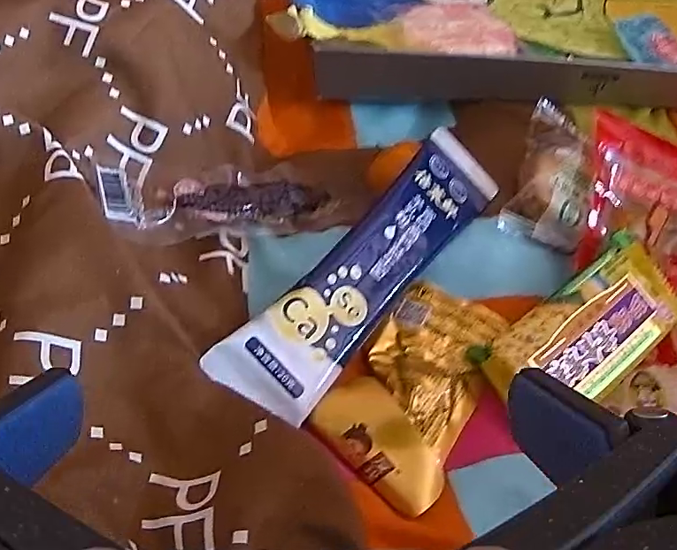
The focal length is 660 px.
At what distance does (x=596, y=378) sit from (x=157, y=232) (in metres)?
0.202

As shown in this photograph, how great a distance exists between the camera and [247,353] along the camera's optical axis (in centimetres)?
24.8

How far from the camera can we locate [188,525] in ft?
0.636

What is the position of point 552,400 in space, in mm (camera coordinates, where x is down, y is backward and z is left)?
(24, -120, -41)

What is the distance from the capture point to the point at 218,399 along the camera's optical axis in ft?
0.760

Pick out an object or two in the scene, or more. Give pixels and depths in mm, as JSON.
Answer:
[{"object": "shallow grey tray", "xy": [553, 88], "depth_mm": 361}, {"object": "yellow bar", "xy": [606, 324], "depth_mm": 286}, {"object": "red packet", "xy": [647, 186], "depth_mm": 328}, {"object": "dark bar", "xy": [240, 202], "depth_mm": 302}, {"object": "gold packet", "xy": [415, 397], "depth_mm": 264}]

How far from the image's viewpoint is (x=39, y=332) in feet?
0.717

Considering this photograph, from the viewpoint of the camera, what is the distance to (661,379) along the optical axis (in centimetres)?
29.8

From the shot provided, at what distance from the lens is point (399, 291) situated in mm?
290

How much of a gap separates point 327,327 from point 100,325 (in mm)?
88

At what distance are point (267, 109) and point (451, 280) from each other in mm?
147

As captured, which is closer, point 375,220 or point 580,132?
point 375,220

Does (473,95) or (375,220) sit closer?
(375,220)

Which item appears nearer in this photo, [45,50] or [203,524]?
[203,524]

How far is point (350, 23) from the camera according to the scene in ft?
1.319

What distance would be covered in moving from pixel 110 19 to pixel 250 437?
0.211 metres

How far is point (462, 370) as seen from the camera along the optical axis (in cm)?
28.1

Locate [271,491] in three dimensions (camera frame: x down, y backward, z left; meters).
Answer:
(0.067, -0.197, 0.020)
